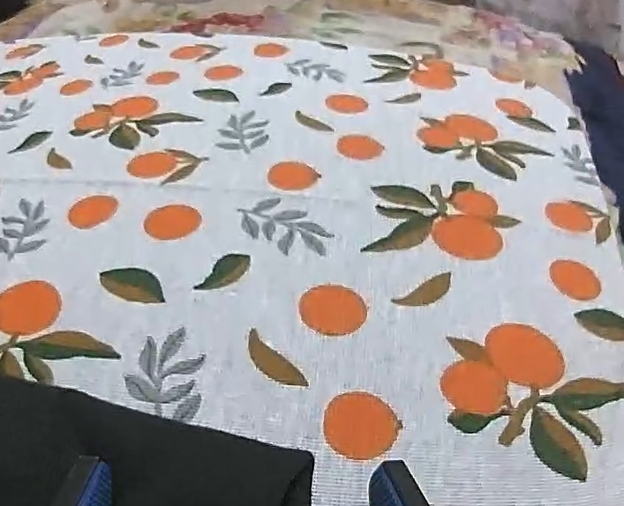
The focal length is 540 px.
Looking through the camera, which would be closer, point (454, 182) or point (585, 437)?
point (585, 437)

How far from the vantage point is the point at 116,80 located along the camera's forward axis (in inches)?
11.54

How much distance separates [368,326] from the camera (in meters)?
0.166

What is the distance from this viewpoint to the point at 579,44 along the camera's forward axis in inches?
47.87

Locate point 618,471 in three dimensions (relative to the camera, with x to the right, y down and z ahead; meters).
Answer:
(0.091, 0.058, 0.130)

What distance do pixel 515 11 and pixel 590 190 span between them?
1.901 m

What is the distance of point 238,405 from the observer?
0.144 meters

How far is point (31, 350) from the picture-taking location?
0.503ft

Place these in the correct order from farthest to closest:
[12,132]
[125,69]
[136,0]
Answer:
[136,0] → [125,69] → [12,132]

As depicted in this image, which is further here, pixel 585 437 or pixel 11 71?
pixel 11 71

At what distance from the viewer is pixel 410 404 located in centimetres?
14.6

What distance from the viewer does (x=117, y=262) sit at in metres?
0.183

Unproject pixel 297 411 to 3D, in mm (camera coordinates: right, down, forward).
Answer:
(-3, 43, 143)

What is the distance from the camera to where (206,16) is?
1.165 m

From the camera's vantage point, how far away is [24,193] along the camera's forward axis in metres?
0.213

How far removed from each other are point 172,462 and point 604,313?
152 millimetres

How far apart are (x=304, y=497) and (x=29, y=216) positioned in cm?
16.0

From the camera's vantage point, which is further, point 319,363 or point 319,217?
point 319,217

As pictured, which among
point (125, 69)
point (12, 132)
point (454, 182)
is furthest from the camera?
point (125, 69)

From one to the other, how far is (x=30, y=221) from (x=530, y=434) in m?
0.196

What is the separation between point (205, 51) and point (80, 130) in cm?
10.6

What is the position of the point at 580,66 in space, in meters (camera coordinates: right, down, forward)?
(0.615, -0.437, 1.083)

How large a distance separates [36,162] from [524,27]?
129.1cm
